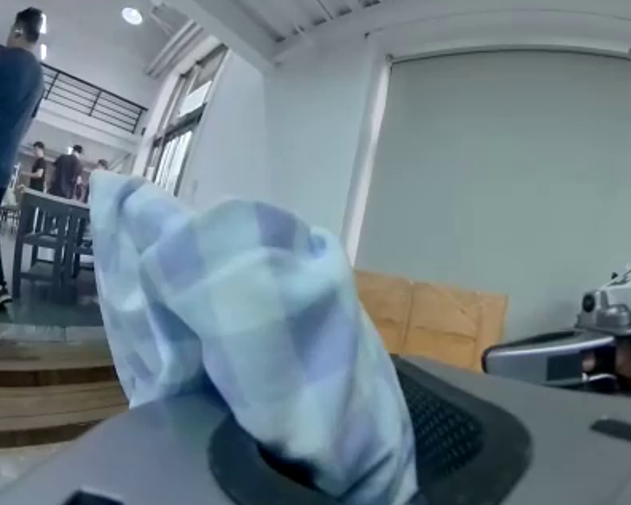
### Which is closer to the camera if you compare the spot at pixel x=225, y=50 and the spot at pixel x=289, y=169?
The spot at pixel x=289, y=169.

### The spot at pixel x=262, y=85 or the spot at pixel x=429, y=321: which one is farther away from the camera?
The spot at pixel x=262, y=85.

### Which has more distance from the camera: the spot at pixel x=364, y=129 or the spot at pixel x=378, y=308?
The spot at pixel x=364, y=129.

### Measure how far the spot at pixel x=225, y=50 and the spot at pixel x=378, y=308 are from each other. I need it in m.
5.54 m.

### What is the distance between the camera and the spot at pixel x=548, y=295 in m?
0.83 m.

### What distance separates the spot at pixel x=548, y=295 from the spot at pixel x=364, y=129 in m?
1.40 m.

